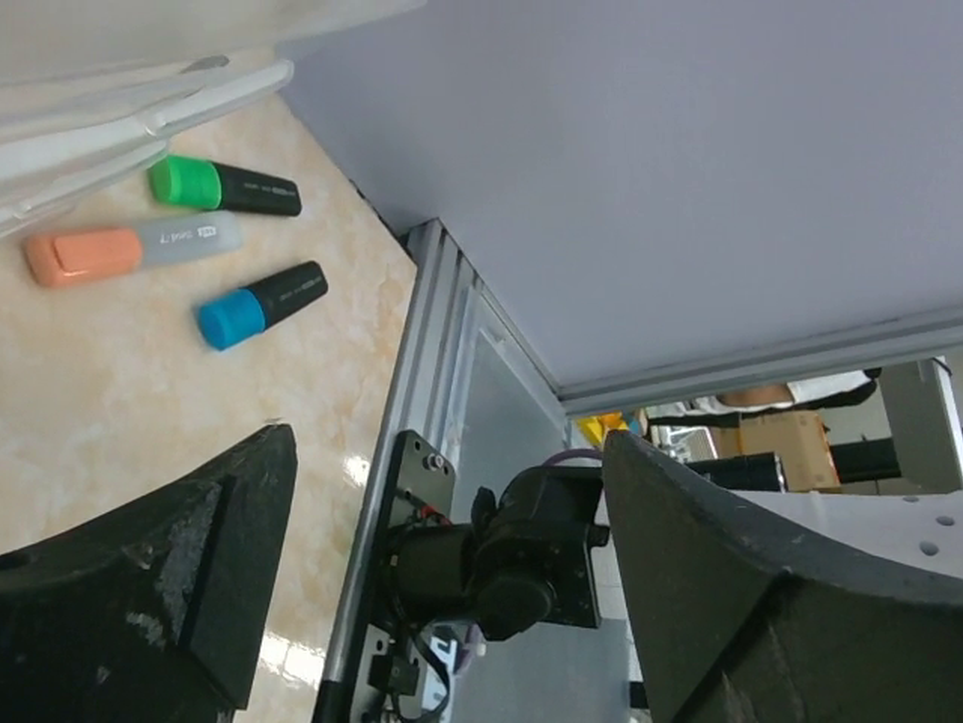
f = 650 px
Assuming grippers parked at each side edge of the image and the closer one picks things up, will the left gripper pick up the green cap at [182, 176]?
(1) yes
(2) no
(1) yes
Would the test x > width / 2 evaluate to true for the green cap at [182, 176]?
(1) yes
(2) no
(2) no
